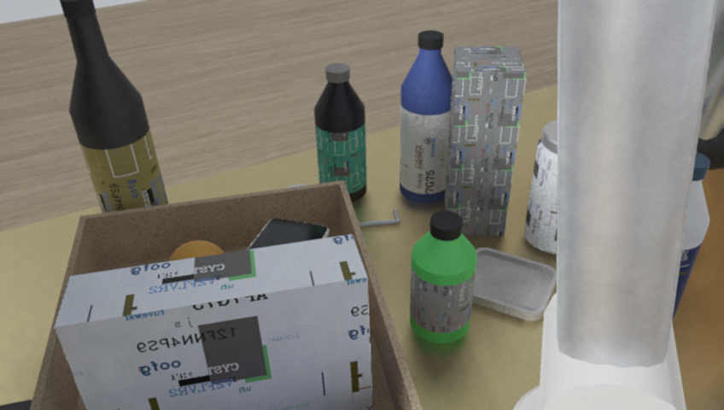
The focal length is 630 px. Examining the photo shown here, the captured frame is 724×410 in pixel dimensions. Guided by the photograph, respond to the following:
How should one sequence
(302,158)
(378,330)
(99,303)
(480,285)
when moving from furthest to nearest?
1. (302,158)
2. (480,285)
3. (378,330)
4. (99,303)

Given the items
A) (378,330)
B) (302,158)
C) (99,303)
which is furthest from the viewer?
(302,158)

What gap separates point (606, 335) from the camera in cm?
39.4

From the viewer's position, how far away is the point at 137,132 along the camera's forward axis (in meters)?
0.684

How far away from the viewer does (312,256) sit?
0.502 meters

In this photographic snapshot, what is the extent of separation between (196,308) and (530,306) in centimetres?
37.1

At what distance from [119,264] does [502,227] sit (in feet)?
1.508

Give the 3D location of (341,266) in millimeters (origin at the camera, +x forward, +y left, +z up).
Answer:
(490, 16, -48)

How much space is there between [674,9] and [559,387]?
0.816ft

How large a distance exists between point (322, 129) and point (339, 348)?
350mm

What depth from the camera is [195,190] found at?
875 millimetres

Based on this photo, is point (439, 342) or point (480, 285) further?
point (480, 285)

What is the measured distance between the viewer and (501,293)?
69.0 cm

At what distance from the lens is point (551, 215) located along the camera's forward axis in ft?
2.336

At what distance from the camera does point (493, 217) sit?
0.760 metres

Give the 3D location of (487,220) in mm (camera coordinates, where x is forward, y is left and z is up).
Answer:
(764, -153, -19)

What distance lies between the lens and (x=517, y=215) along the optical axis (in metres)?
0.810

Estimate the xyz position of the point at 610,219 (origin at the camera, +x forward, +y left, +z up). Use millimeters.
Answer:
(346, -137, -8)

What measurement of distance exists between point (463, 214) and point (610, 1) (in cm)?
48.9

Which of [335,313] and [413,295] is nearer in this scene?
[335,313]

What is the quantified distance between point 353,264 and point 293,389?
0.400 ft

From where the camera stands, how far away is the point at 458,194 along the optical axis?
2.443ft

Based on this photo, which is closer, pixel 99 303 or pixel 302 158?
pixel 99 303
